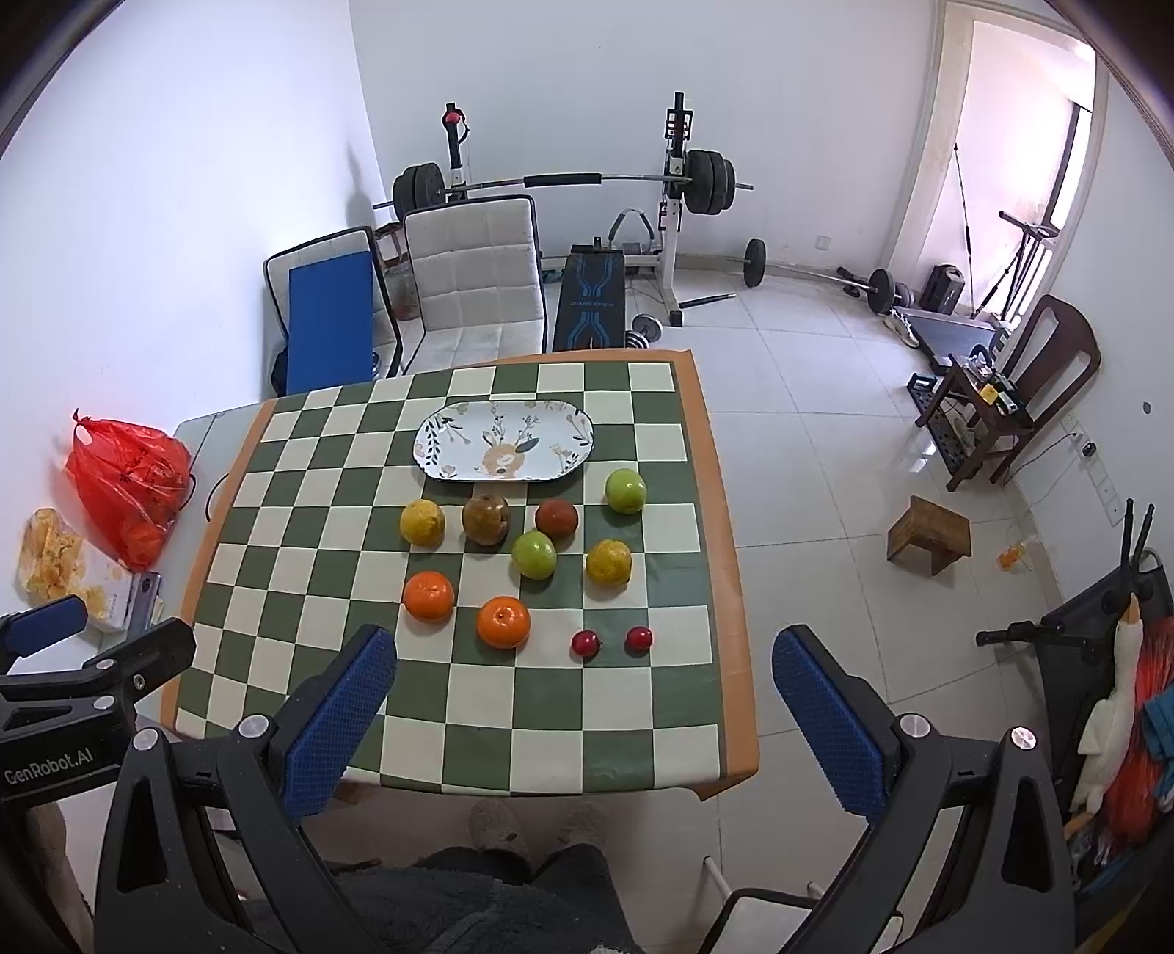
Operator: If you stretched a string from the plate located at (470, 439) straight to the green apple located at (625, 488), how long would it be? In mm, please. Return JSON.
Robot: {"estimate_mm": 266}
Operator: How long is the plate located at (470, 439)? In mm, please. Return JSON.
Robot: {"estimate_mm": 280}
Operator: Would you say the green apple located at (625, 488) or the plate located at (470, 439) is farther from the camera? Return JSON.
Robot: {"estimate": "plate"}
